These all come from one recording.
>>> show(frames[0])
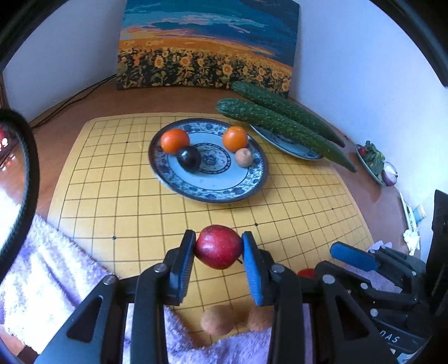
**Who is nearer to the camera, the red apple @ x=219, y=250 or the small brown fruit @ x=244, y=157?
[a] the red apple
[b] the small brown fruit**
a

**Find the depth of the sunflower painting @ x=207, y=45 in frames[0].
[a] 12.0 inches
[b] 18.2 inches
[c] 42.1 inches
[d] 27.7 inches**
a

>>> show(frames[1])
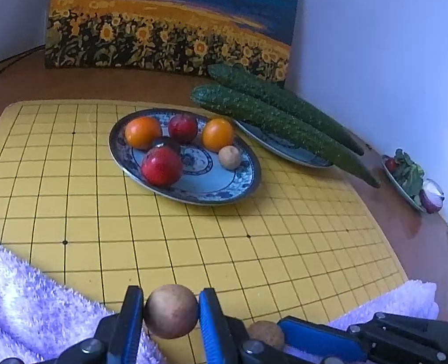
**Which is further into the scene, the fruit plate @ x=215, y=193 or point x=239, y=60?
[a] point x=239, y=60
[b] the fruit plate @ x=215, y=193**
a

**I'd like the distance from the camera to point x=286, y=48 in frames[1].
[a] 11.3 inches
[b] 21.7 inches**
b

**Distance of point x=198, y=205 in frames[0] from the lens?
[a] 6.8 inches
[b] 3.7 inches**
a

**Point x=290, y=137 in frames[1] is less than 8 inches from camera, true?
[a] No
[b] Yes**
a

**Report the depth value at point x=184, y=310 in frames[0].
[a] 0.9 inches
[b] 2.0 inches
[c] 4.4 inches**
c

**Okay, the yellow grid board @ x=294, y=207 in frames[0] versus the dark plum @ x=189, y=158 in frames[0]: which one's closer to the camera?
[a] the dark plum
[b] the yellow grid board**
a

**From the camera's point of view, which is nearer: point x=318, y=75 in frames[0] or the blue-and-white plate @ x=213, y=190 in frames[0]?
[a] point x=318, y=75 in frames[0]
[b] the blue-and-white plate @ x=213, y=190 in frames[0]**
b

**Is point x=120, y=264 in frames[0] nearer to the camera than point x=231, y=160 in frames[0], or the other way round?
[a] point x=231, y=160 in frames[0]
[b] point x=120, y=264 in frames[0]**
b

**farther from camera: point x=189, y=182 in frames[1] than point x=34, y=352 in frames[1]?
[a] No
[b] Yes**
b

